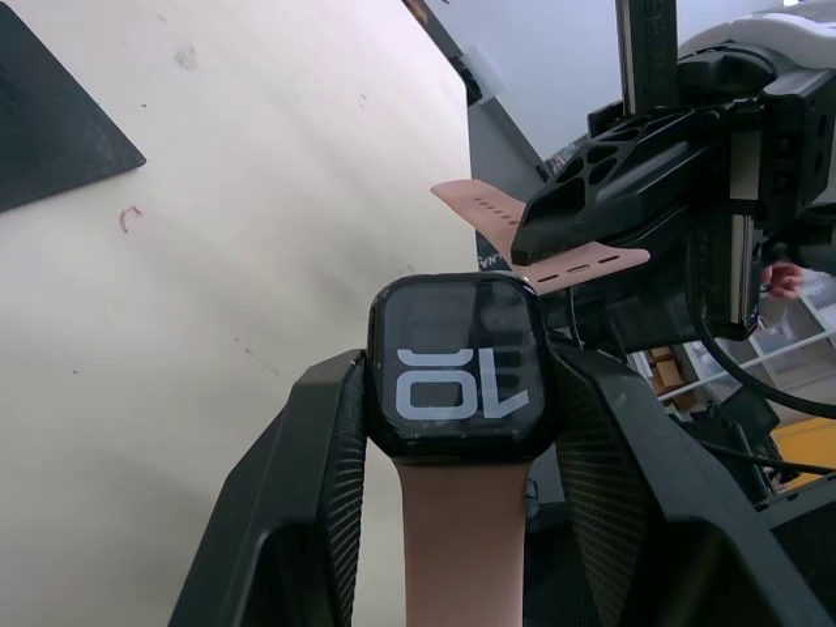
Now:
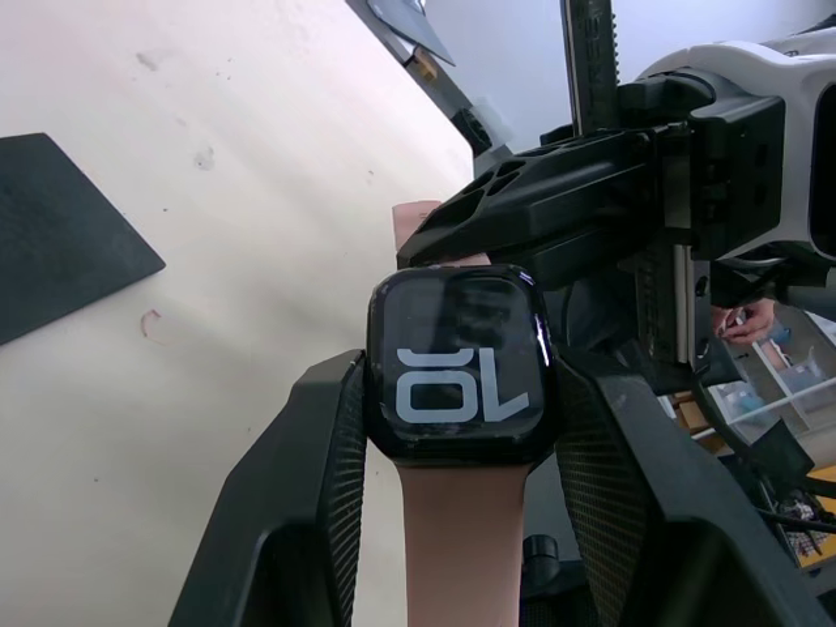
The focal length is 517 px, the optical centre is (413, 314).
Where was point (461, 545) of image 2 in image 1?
moved
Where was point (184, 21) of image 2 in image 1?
out of view
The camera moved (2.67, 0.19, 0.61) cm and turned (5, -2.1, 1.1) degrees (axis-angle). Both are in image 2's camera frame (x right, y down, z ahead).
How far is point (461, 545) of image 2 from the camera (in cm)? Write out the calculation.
Same point in image 1: it moved, so can't triangulate
Depth ≈ 9.0 cm
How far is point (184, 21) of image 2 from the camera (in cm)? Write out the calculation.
Same point in image 1: out of view, so can't triangulate
Depth ≈ 28.1 cm
